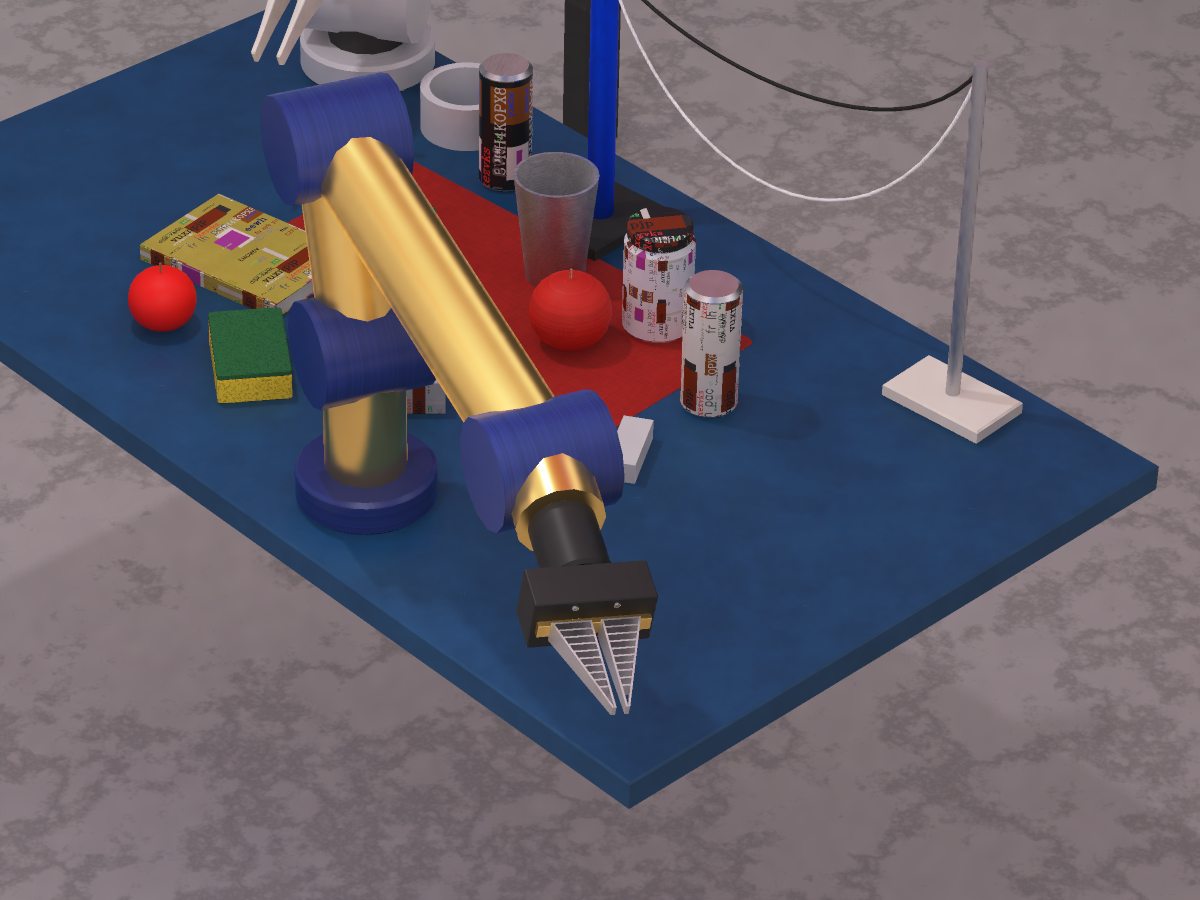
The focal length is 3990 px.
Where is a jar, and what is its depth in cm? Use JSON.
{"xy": [656, 273], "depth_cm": 371.9}
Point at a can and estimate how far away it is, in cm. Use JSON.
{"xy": [711, 344], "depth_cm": 362.1}
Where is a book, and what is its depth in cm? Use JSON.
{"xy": [236, 254], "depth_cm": 385.0}
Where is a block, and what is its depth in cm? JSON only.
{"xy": [634, 444], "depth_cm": 360.4}
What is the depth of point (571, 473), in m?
3.191
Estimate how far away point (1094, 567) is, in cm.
469.1
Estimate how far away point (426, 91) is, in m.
4.046
